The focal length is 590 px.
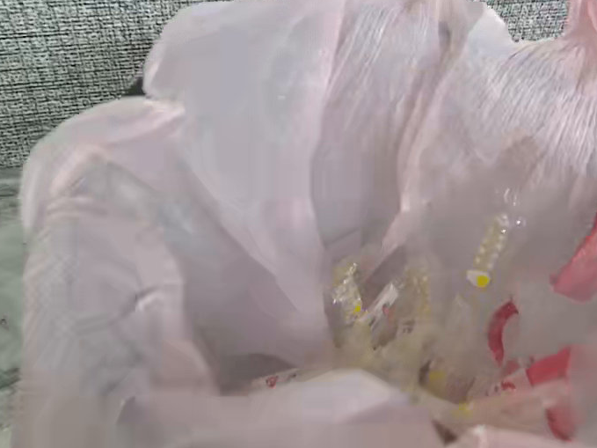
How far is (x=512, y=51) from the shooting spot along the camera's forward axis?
265mm

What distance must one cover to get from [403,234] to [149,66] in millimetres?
183

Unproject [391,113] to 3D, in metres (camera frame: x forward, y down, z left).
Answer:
(0.301, -0.055, -0.049)

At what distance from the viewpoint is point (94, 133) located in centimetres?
20.4

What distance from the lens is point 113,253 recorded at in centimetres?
20.3

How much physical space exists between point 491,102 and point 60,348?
20.3 centimetres

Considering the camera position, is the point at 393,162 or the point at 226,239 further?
the point at 393,162

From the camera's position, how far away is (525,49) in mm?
269

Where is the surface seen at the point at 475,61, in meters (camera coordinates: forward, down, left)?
(0.264, -0.071, -0.082)

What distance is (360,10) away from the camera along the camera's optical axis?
27.4 centimetres

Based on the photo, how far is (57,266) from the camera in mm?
187

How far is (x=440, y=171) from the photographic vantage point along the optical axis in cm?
30.5

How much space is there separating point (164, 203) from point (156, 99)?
46 mm

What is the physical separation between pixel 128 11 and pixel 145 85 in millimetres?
339

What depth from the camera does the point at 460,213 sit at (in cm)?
31.1

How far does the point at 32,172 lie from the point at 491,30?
19.8cm

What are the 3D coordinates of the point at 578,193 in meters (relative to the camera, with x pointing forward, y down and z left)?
(0.260, -0.014, -0.127)

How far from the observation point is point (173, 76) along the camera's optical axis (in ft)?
0.73

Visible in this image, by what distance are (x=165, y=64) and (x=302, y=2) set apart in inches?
3.00
